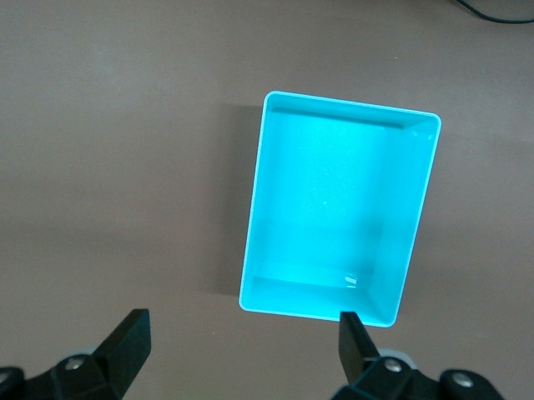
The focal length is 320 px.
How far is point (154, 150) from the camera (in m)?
0.542
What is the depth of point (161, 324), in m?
0.603
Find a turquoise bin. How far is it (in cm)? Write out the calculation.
Pixel: (344, 166)
Endpoints: (252, 199), (418, 222)
Apparent size = √((418 − 252)² + (222 − 199)²) = 168 px
Physical size ≈ 25.9 cm
Distance from the camera = focal length × physical size ÷ apparent size = 320 × 25.9 ÷ 168 = 49.3 cm
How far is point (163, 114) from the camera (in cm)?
53.1
